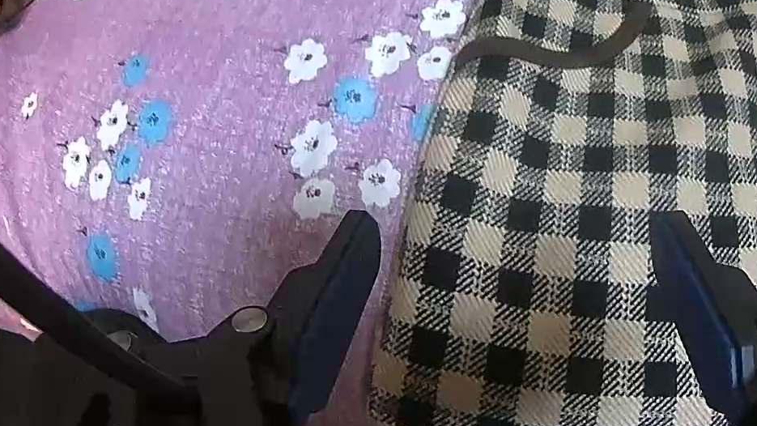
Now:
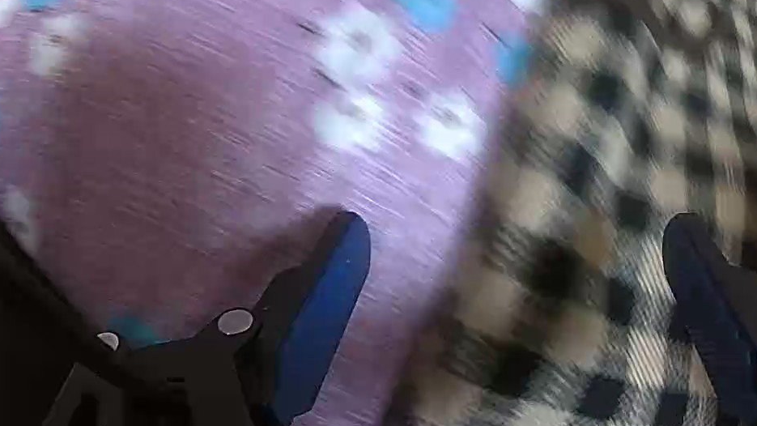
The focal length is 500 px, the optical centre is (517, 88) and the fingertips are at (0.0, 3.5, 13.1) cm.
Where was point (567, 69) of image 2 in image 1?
[448, 121]
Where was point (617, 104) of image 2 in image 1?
[495, 134]
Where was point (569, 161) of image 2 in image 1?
[452, 191]
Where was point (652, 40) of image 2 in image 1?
[535, 68]
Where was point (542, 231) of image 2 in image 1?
[434, 245]
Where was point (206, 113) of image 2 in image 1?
[231, 216]
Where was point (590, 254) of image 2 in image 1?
[477, 254]
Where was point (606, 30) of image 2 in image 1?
[479, 79]
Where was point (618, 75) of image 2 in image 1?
[490, 112]
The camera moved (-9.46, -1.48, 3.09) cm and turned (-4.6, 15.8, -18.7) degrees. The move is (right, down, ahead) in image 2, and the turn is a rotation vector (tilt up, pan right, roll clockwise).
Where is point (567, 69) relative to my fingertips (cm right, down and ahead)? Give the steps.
Match in image 1: (448, 121)
Lens distortion: small
With the camera's turn undone = (448, 121) rotated by (4.6, -15.8, 18.7) degrees = (300, 33)
Shift in x = 300 - 567 = -267 px
Pixels from centre = 300 - 517 = -217 px
Depth = (focal length * move right - pixels from centre * move ahead) / shift = (500 * (-9.46) - (-217) * 3.09) / (-267) = (-4730 - (-670.53)) / (-267) = -4059.47 / (-267) = 15.2 cm
Right of the camera = (x - centre x) * depth / focal length = (567 - 517) * 15.2 / 500 = 1.5 cm
Down from the camera = (y - centre y) * depth / focal length = (69 - 88) * 15.2 / 500 = -0.6 cm
From the fingertips = (right, down, depth) - fingertips = (1.5, -0.6, 15.2) - (0.0, 3.5, 13.1) = (1.5, -4.1, 2.1) cm
Would closing now pinch that exact spot? no
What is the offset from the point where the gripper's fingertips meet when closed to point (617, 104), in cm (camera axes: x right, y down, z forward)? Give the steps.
Match in image 1: (495, 134)
Lens distortion: small
With the camera's turn undone = (495, 134) rotated by (4.6, -15.8, 18.7) degrees = (346, 62)
Shift in x = 346 - 617 = -271 px
Pixels from centre = 346 - 517 = -171 px
Depth = (focal length * move right - pixels from centre * move ahead) / shift = (500 * (-9.46) - (-171) * 3.09) / (-271) = (-4730 - (-528.39)) / (-271) = -4201.61 / (-271) = 15.5 cm
Right of the camera = (x - centre x) * depth / focal length = (617 - 517) * 15.5 / 500 = 3.1 cm
Down from the camera = (y - centre y) * depth / focal length = (104 - 88) * 15.5 / 500 = 0.5 cm
From the fingertips = (right, down, depth) - fingertips = (3.1, 0.5, 15.5) - (0.0, 3.5, 13.1) = (3.1, -3.0, 2.4) cm
Would closing now pinch that exact spot? no
